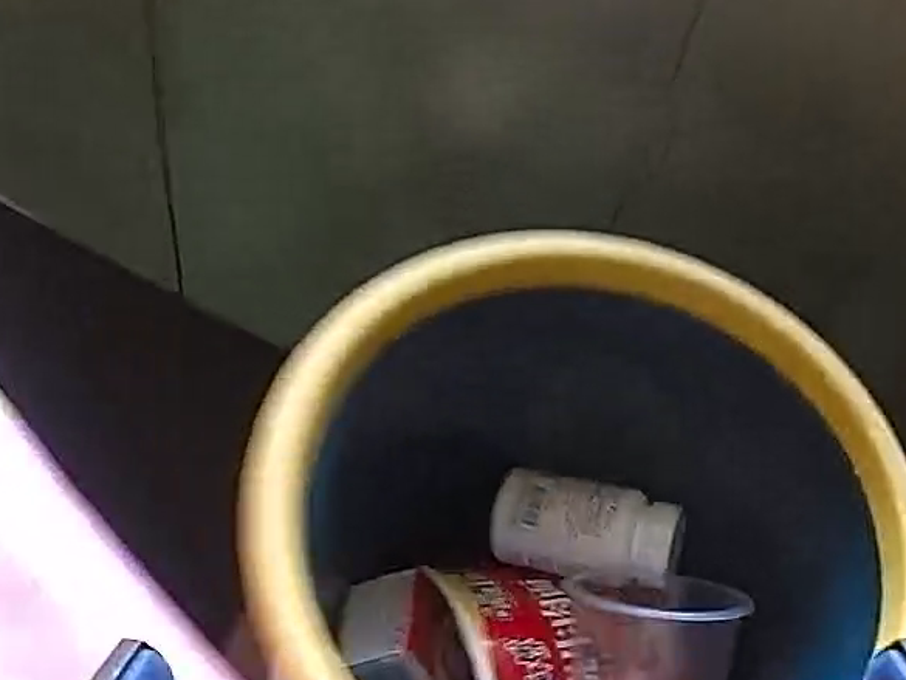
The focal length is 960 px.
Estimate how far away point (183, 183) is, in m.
0.851
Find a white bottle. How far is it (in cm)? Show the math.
Pixel: (547, 522)
Endpoints: (493, 512), (679, 546)
Apparent size = √((679 − 493)² + (546 − 512)²) = 189 px
True size ≈ 8.8 cm
Distance from the camera = focal length × true size / apparent size = 960 × 8.8 / 189 = 44.7 cm
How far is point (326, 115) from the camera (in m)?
0.703
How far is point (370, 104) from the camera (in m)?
0.676
